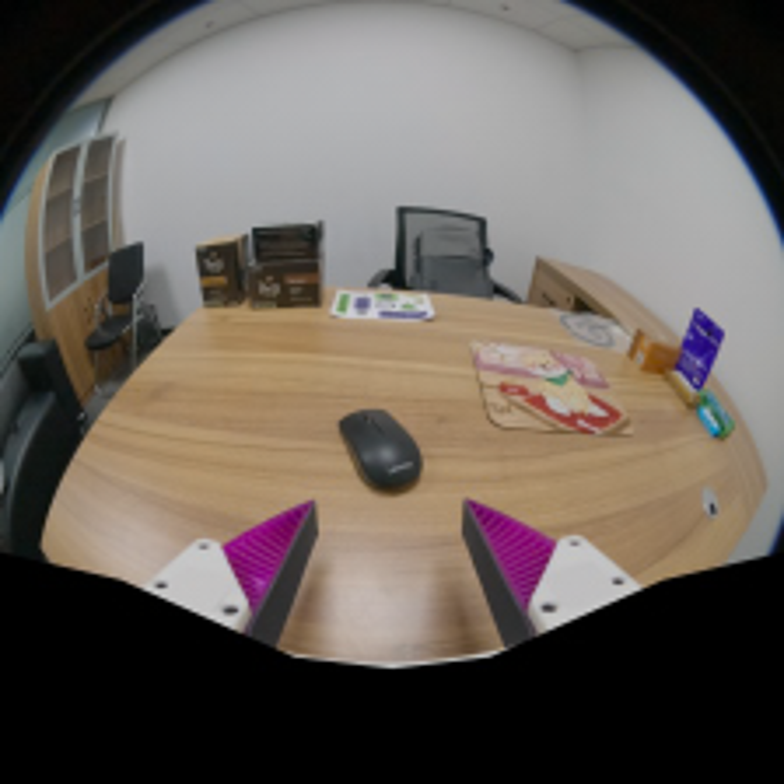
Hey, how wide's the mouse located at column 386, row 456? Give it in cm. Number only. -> 5.7
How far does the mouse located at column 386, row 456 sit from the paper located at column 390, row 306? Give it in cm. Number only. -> 40.3
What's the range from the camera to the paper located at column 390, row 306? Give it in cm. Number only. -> 60.5
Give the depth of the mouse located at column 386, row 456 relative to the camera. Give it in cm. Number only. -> 27.5
